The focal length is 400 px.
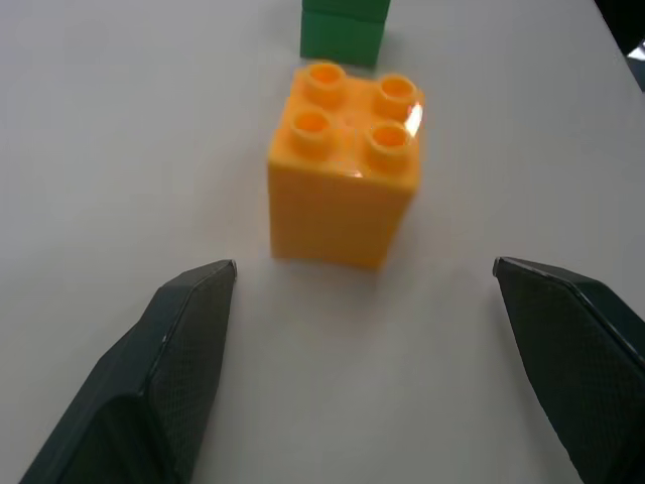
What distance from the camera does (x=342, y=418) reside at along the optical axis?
8.7cm

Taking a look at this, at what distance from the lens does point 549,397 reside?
7.7 centimetres

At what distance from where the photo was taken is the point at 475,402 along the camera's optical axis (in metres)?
0.088

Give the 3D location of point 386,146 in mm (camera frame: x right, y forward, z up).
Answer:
(13, 80, 19)

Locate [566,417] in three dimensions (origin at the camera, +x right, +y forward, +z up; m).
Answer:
(0.044, 0.070, -0.031)

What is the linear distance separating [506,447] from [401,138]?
0.222ft

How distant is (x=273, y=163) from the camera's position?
76 millimetres

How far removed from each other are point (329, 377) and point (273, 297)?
0.93 inches

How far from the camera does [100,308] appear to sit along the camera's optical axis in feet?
0.313

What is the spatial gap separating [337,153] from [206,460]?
67 millimetres

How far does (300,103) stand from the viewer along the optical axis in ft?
0.279

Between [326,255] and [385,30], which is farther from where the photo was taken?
[385,30]

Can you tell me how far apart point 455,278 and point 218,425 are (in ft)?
0.223

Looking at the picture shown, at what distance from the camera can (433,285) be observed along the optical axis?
105 millimetres

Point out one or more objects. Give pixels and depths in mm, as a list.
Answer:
- orange-yellow cube (345, 177): 79 mm

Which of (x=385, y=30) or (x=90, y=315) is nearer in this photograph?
(x=90, y=315)

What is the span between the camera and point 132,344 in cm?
6.1
